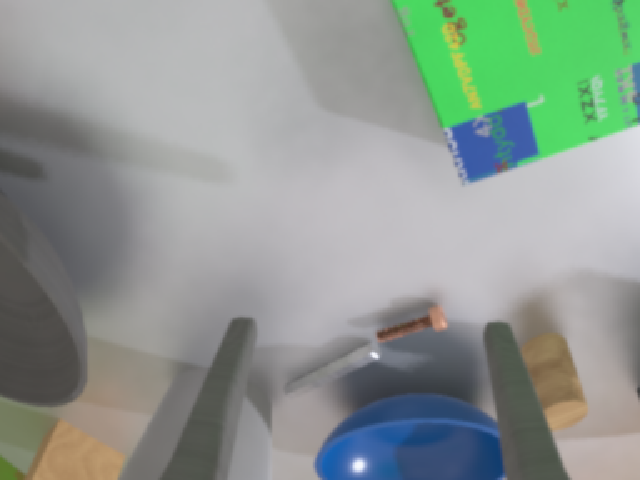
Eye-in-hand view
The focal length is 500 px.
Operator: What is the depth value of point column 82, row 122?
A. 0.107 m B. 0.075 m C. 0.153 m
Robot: C.
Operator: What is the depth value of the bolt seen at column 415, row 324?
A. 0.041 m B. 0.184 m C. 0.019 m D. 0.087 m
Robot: B.
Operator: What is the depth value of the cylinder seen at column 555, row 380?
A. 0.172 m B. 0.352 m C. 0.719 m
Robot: A.
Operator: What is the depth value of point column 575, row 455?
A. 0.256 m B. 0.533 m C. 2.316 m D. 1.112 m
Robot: A.
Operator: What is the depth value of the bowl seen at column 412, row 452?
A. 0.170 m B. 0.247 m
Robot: B.
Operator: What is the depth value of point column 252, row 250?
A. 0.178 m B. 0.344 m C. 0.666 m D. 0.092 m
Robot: A.
